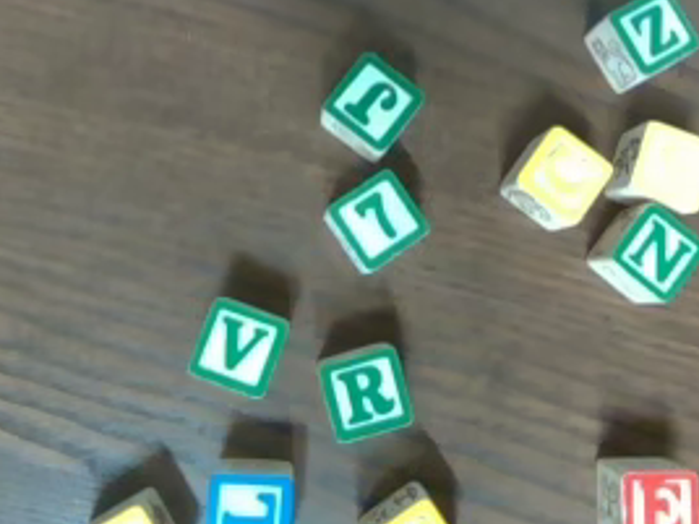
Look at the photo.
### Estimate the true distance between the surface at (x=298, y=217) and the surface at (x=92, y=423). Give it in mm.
117 mm

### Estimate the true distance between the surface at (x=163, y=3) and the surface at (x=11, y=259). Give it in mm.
124 mm

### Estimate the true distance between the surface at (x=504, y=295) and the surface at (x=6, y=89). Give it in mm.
227 mm

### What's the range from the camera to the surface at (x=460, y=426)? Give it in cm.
35.7 cm

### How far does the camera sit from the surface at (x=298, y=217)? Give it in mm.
357 mm

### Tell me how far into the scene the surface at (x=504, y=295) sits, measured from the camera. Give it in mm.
361 mm

